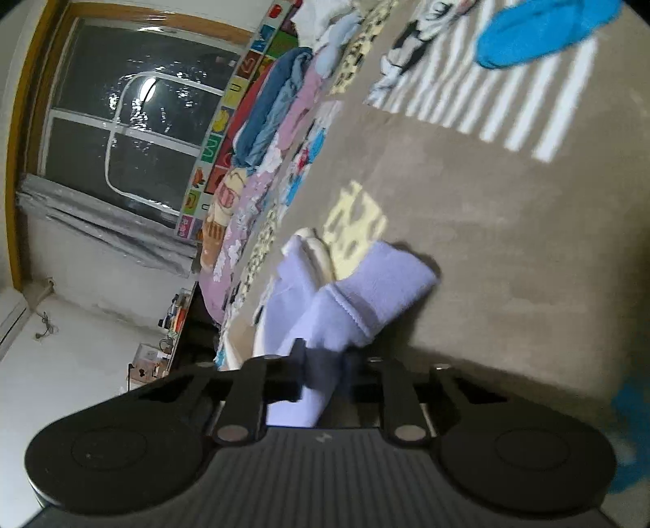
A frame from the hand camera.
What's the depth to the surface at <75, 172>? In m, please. ~1.45 meters
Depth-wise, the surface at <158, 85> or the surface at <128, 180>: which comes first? The surface at <158, 85>
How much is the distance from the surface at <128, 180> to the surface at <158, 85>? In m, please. ~0.63 meters
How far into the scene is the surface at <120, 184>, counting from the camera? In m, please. ~1.56 meters
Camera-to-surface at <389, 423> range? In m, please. ~0.06 meters
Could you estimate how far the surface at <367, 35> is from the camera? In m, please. ~0.53 meters
